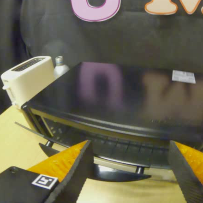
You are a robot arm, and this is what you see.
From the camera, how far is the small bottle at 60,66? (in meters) 0.464m, roughly.
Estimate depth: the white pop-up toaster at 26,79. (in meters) 0.490m from the camera.
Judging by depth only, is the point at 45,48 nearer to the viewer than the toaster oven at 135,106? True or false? False.
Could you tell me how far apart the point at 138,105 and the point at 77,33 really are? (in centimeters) approx 59.4cm
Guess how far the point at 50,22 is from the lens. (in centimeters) The point at 50,22 sits about 65.4cm away.
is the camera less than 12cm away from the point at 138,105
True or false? False.
